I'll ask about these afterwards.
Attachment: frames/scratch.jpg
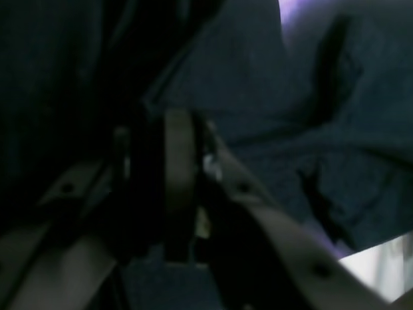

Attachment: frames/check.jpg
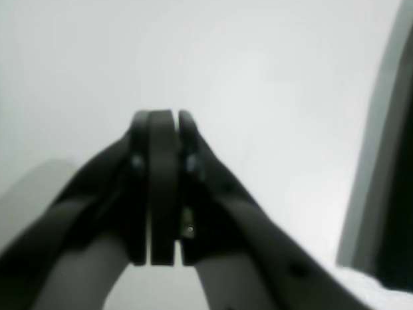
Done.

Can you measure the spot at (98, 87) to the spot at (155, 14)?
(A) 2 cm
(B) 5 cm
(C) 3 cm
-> (B)
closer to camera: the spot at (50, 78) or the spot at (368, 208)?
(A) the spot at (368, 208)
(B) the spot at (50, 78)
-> (B)
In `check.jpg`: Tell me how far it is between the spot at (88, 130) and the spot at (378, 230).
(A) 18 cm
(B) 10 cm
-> (A)
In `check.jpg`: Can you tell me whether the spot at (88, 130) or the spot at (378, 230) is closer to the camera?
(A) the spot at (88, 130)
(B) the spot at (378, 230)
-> (A)
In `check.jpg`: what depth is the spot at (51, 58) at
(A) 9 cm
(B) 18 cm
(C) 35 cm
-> (B)
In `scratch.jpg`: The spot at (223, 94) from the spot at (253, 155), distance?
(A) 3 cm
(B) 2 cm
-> (A)
